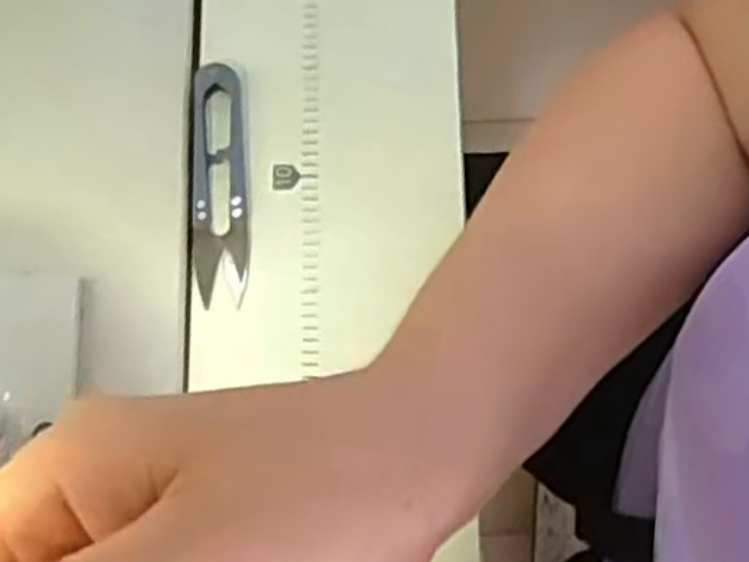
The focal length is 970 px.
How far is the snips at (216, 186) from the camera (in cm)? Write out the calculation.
Opposite edges: (209, 63), (208, 308)
Real size ≈ 10.2 cm
Size in the image = √((209 − 208)² + (308 − 63)²) = 245 px
Depth = focal length × real size ÷ size in the image = 970 × 10.2 ÷ 245 = 40.4 cm
